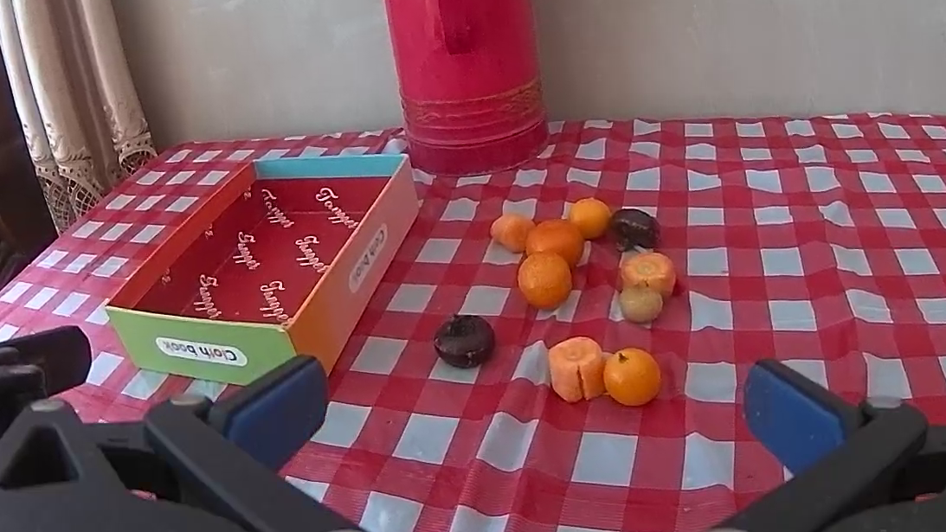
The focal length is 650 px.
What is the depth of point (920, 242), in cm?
44.5
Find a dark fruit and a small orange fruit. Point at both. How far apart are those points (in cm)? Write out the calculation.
Dark fruit: pixel (465, 340), depth ≈ 39.1 cm
Small orange fruit: pixel (628, 374), depth ≈ 33.8 cm
Offset in the image plane ≈ 9.4 cm
Depth offset = 39.1 − 33.8 = 5.3 cm
Straight-line distance = √(offset in the image plane² + depth offset²) = √(9.4² + 5.3²) = 10.8 cm
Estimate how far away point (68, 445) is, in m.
0.064
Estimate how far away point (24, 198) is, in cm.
77.7
